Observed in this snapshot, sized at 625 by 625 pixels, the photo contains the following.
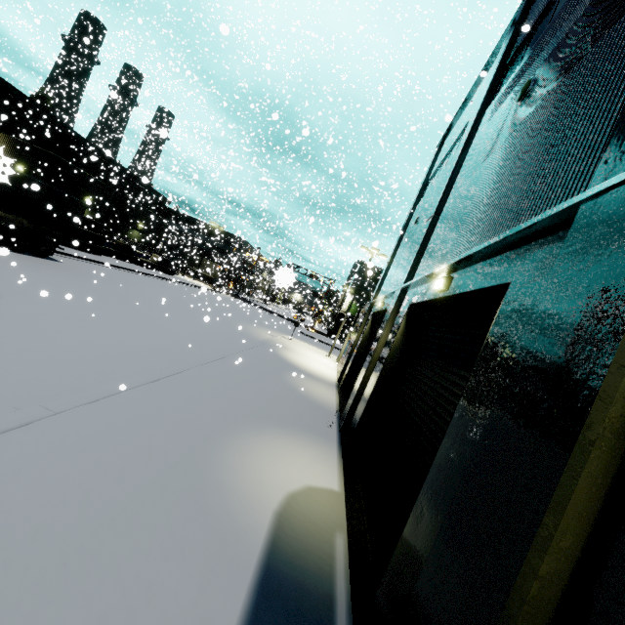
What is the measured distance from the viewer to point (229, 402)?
8.30 meters

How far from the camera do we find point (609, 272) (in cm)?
204

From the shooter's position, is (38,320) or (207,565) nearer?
(207,565)

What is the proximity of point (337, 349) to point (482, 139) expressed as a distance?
34.1 meters

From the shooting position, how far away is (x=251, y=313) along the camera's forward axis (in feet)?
129

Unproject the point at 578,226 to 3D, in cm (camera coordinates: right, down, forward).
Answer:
(218, -71, 256)

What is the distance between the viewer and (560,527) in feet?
5.63

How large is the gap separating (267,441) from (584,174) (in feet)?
22.7

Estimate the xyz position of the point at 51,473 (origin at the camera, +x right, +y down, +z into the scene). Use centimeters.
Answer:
(-322, 198, 385)

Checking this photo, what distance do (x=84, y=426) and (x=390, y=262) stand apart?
619 inches

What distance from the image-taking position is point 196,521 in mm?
4059

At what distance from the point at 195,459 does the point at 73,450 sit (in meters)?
1.75

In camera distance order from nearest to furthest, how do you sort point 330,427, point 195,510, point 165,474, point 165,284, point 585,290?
point 585,290
point 195,510
point 165,474
point 330,427
point 165,284

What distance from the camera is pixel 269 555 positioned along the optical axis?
13.2 ft

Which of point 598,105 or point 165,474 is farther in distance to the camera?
point 165,474

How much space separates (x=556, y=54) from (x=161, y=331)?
14450 millimetres

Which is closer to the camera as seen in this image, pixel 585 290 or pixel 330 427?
pixel 585 290

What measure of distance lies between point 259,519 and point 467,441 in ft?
10.6

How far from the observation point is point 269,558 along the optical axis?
13.1 feet

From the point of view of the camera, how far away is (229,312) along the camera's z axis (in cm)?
3109

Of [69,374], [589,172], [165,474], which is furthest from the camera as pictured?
[69,374]

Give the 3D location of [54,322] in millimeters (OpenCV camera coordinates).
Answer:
(-7730, 307, 9352)

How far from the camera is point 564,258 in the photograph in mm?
2559
